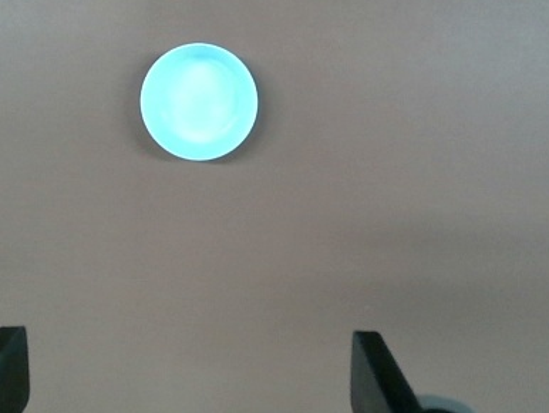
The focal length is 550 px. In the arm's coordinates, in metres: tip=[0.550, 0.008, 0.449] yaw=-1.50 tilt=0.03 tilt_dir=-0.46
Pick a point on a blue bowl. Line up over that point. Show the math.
Blue bowl: at (199, 104)
Spot straight below the gripper: (210, 160)
Offset right in the image ≈ -0.011 m
Offset up in the image ≈ 0.063 m
Image right, in the arm's axes = (cos(yaw), sin(yaw)) = (cos(-1.50), sin(-1.50)) = (0.071, -0.997)
Image up, in the arm's axes = (-sin(yaw), cos(yaw)) = (0.997, 0.071)
Move = offset right × image right + offset up × image up = -0.011 × (0.071, -0.997) + 0.063 × (0.997, 0.071) = (0.062, 0.015) m
Goal = tip + move = (0.550, 0.008) + (0.062, 0.015) = (0.612, 0.023) m
Length of the move = √(0.062² + 0.015²) = 0.064 m
Lined up already (within 0.02 m)? 0.064 ≥ 0.02, so no
